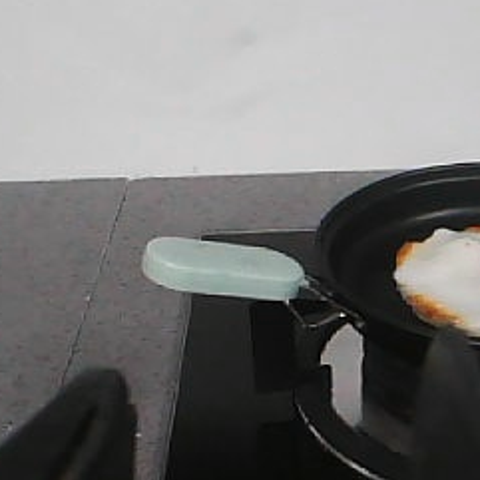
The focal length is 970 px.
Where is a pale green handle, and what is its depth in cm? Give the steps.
Pixel: (190, 265)
Edge pixels: (144, 260), (304, 279)
Apparent size = sqrt((304 - 144)**2 + (279 - 260)**2) = 161 px
Actual size ~ 6.4 cm
Distance from the camera = focal length * actual size / apparent size = 970 * 6.4 / 161 = 38.6 cm
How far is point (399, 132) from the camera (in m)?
0.714
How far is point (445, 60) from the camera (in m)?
0.688
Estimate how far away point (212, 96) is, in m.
0.698
